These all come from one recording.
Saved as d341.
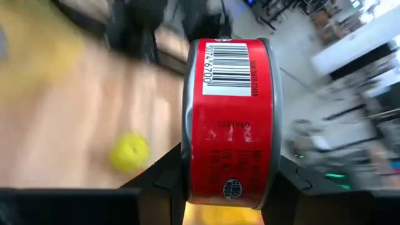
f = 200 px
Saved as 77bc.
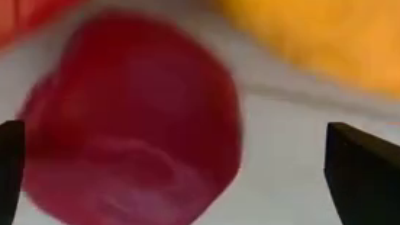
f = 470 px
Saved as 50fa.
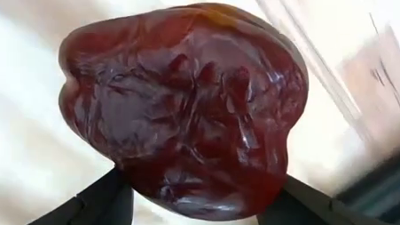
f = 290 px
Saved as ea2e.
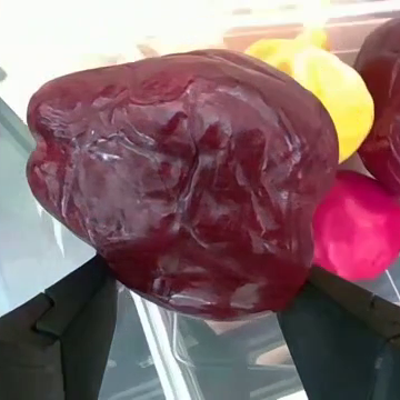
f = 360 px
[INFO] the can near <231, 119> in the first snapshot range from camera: 0.07 meters.
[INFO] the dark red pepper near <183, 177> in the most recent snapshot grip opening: 0.08 meters.
